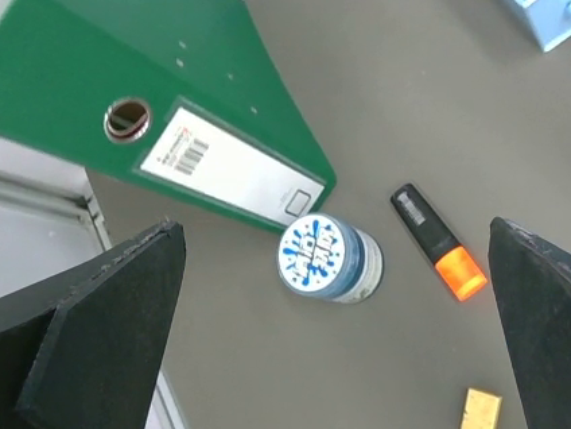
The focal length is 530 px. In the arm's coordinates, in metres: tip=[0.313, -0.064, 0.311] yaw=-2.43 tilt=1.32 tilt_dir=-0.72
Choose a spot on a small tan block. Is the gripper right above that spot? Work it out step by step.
Small tan block: pixel (481, 414)
Going straight down, the gripper lands at: (531, 331)
Offset right in the picture: about -0.039 m
Offset up in the picture: about -0.056 m
Picture right, in the arm's axes = (cos(yaw), sin(yaw)) = (cos(-2.43), sin(-2.43)) = (-0.757, -0.653)
Picture up, in the arm's axes = (-sin(yaw), cos(yaw)) = (0.653, -0.757)
Move = offset right * picture right + offset up * picture up = -0.039 * (-0.757, -0.653) + (-0.056) * (0.653, -0.757) = (-0.007, 0.068) m
New position = tip + move = (0.313, -0.064) + (-0.007, 0.068) = (0.306, 0.004) m
Distance to move = sqrt((-0.007)^2 + 0.068^2) = 0.068 m
Lined up (within 0.02 m)? 0.068 >= 0.02, so no
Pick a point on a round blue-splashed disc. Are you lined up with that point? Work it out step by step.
Round blue-splashed disc: pixel (330, 258)
Going straight down, the gripper lands at: (531, 331)
Offset right in the picture: about -0.124 m
Offset up in the picture: about 0.053 m
Picture right, in the arm's axes = (cos(yaw), sin(yaw)) = (cos(-2.43), sin(-2.43)) = (-0.757, -0.653)
Picture up, in the arm's axes = (-sin(yaw), cos(yaw)) = (0.653, -0.757)
Move = offset right * picture right + offset up * picture up = -0.124 * (-0.757, -0.653) + 0.053 * (0.653, -0.757) = (0.128, 0.041) m
New position = tip + move = (0.313, -0.064) + (0.128, 0.041) = (0.441, -0.023) m
Distance to move = sqrt(0.128^2 + 0.041^2) = 0.134 m
Lined up (within 0.02 m)? 0.134 >= 0.02, so no
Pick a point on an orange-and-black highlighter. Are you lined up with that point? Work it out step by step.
Orange-and-black highlighter: pixel (438, 243)
Going straight down, the gripper lands at: (531, 331)
Offset right in the picture: about -0.058 m
Offset up in the picture: about 0.068 m
Picture right, in the arm's axes = (cos(yaw), sin(yaw)) = (cos(-2.43), sin(-2.43)) = (-0.757, -0.653)
Picture up, in the arm's axes = (-sin(yaw), cos(yaw)) = (0.653, -0.757)
Move = offset right * picture right + offset up * picture up = -0.058 * (-0.757, -0.653) + 0.068 * (0.653, -0.757) = (0.088, -0.014) m
New position = tip + move = (0.313, -0.064) + (0.088, -0.014) = (0.401, -0.078) m
Distance to move = sqrt(0.088^2 + (-0.014)^2) = 0.089 m
Lined up (within 0.02 m)? 0.089 >= 0.02, so no
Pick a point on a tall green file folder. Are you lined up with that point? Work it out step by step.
Tall green file folder: pixel (150, 58)
Going straight down, the gripper lands at: (531, 331)
Offset right in the picture: about -0.148 m
Offset up in the picture: about 0.137 m
Picture right, in the arm's axes = (cos(yaw), sin(yaw)) = (cos(-2.43), sin(-2.43)) = (-0.757, -0.653)
Picture up, in the arm's axes = (-sin(yaw), cos(yaw)) = (0.653, -0.757)
Move = offset right * picture right + offset up * picture up = -0.148 * (-0.757, -0.653) + 0.137 * (0.653, -0.757) = (0.201, -0.007) m
New position = tip + move = (0.313, -0.064) + (0.201, -0.007) = (0.514, -0.071) m
Distance to move = sqrt(0.201^2 + (-0.007)^2) = 0.201 m
Lined up (within 0.02 m)? 0.201 >= 0.02, so no
